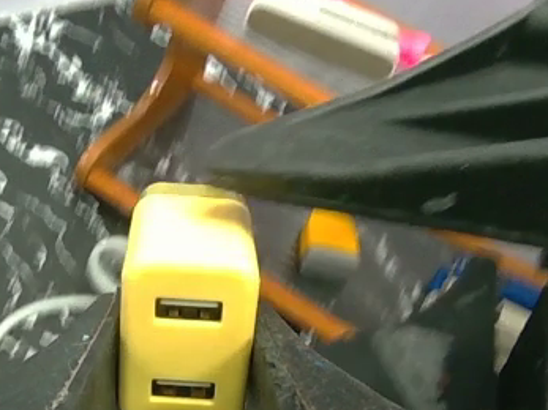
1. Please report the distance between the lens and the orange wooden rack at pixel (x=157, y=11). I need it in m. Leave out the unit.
0.404
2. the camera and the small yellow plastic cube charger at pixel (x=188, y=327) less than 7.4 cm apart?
no
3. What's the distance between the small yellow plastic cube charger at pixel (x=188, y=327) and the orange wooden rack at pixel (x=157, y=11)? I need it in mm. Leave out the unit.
332
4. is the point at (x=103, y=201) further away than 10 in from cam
yes
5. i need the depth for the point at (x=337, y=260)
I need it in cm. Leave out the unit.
49.0
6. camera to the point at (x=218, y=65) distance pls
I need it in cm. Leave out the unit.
65.5
